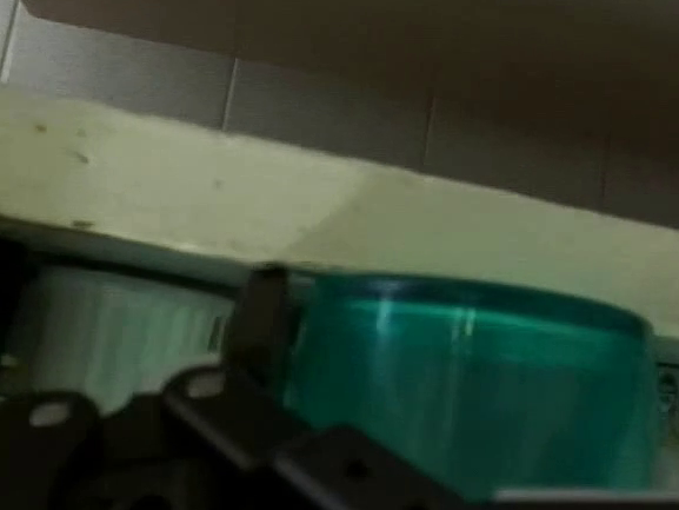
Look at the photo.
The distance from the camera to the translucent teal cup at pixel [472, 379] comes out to 14.0 cm.
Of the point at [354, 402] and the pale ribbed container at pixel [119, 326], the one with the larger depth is the pale ribbed container at pixel [119, 326].
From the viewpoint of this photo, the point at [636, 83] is 32.6 cm away.
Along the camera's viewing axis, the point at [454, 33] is 30.5 cm out.
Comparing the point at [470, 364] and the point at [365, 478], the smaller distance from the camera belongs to the point at [365, 478].
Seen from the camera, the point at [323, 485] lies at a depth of 9.0 cm.
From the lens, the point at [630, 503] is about 9.7 cm away.
